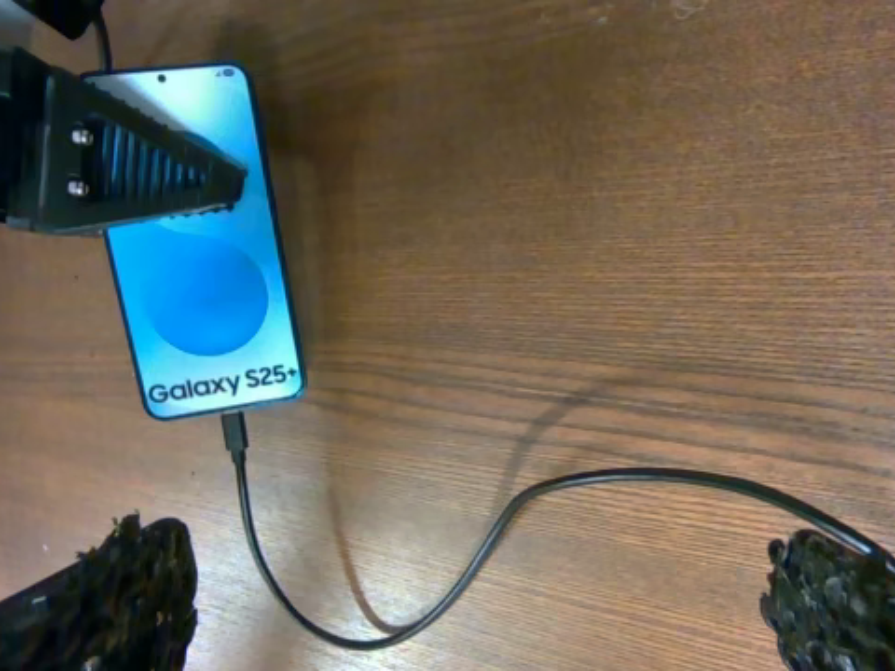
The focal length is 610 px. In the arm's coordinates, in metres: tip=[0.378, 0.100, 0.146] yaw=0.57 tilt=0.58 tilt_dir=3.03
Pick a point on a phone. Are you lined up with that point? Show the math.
Phone: pixel (196, 263)
Where the gripper would land: (676, 399)
Error right in the picture ~ -0.203 m
Error up in the picture ~ 0.052 m
Picture right, in the arm's axes = (cos(yaw), sin(yaw)) = (cos(0.57), sin(0.57)) = (0.842, 0.540)
Picture up, in the arm's axes = (-sin(yaw), cos(yaw)) = (-0.540, 0.842)
Move = error right * picture right + error up * picture up = -0.203 * (0.842, 0.540) + 0.052 * (-0.540, 0.842) = (-0.199, -0.066) m
Target = tip + move = (0.378, 0.100) + (-0.199, -0.066) = (0.179, 0.034) m
Distance to move = sqrt((-0.199)**2 + (-0.066)**2) = 0.210 m
Lined up (within 0.02 m)? 0.210 >= 0.02, so no
